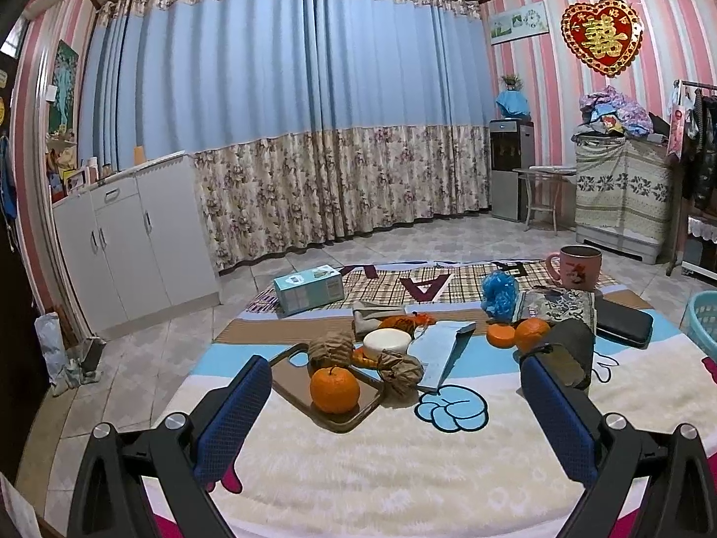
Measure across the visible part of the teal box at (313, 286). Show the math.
Physical size ~ 11.3 cm
Endpoints: (277, 297), (341, 279)
Size in pixels = sqrt((341 - 277)**2 + (297 - 279)**2) = 66 px
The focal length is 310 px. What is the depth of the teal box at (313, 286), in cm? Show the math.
Distance from the camera = focal length * physical size / size in pixels = 310 * 11.3 / 66 = 53.1 cm
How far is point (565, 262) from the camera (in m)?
0.456
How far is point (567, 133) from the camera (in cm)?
234.7
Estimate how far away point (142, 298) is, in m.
1.338
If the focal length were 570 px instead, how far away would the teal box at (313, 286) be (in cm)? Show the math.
Distance from the camera = focal length * physical size / size in pixels = 570 * 11.3 / 66 = 97.6 cm
